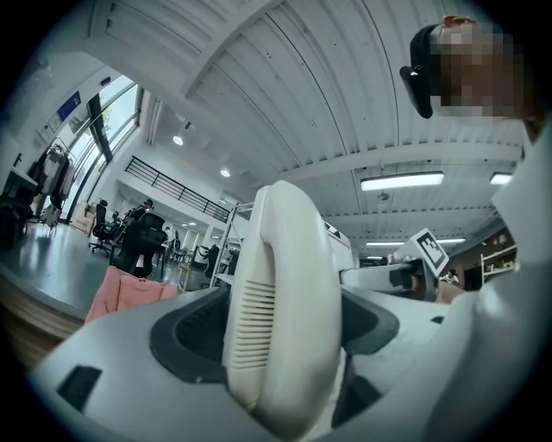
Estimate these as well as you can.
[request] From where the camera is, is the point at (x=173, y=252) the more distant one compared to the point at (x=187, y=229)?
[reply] no
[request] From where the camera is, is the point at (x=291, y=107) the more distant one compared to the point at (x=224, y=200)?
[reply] no
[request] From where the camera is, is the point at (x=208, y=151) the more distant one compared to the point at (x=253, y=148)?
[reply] yes
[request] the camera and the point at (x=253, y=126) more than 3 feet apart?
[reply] yes
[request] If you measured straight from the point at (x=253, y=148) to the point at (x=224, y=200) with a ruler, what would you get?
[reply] ~19.9 feet
